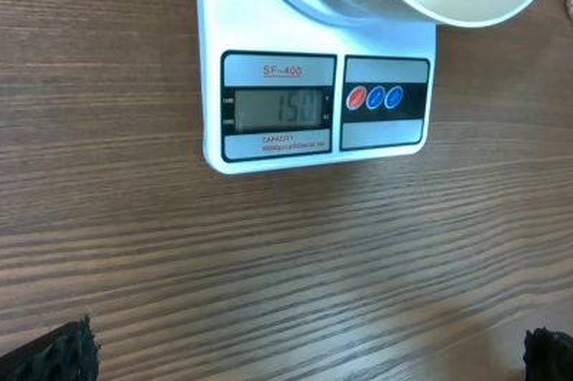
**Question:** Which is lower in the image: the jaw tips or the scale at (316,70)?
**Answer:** The jaw tips.

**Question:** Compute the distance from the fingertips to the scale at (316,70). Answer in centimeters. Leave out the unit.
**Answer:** 18.3

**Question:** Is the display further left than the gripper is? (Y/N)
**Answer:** Y.

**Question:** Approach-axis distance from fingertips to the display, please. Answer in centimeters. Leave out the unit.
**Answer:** 16.4

